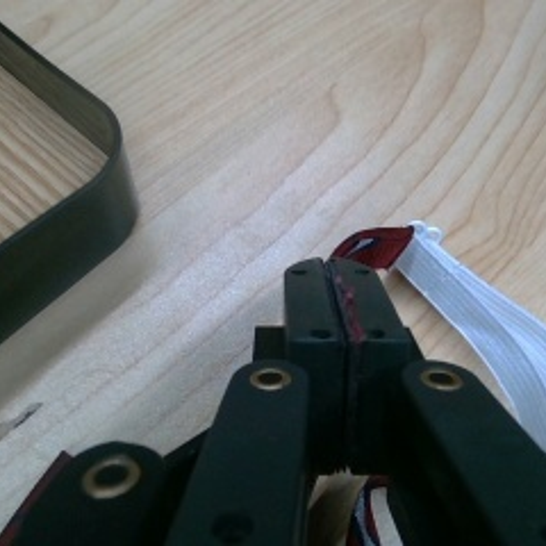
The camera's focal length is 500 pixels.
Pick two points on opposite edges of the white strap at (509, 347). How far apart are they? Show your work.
Real span: about 1.6 cm
Edge pixels: (488, 365), (540, 324)
Span in the image = sqrt((540 - 488)^2 + (365 - 324)^2) = 66 px
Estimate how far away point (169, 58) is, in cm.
17.5
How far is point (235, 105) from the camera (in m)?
0.167
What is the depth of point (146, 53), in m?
0.175
